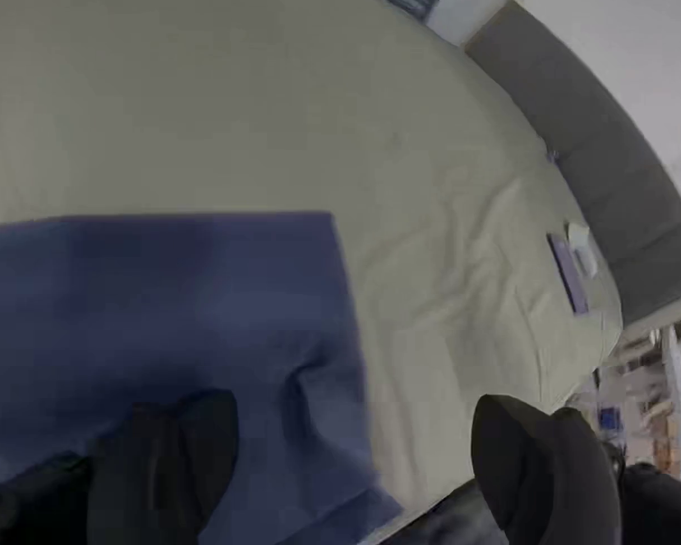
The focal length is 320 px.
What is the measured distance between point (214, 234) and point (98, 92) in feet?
0.484

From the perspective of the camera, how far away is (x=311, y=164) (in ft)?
0.808

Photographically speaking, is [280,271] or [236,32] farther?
[236,32]

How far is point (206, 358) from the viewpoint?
0.150 m

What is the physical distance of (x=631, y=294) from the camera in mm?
566

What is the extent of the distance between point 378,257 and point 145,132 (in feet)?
0.638

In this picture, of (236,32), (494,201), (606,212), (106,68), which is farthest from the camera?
(606,212)

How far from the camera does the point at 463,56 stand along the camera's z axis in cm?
84.7

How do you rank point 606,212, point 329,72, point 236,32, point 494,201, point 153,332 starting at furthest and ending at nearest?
point 606,212 > point 494,201 > point 329,72 > point 236,32 > point 153,332

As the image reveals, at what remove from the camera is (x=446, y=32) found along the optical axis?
3.178 ft

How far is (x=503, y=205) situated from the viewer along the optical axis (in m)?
0.434

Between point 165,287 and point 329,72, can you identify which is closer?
point 165,287

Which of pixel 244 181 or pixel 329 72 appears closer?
pixel 244 181

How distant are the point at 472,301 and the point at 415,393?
0.409 feet

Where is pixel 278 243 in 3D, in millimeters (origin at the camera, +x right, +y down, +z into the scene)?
(-40, -19, 202)

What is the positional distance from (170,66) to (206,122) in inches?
2.96

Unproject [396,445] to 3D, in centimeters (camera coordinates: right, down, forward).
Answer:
(3.7, 11.9, 19.6)

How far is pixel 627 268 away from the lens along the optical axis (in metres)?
0.575

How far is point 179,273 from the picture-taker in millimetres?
157

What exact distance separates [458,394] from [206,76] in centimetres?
34.4

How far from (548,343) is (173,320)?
1.395 ft

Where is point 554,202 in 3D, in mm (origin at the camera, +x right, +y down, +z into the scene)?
(484, -156, 602)

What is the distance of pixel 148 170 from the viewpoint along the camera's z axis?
0.168 m
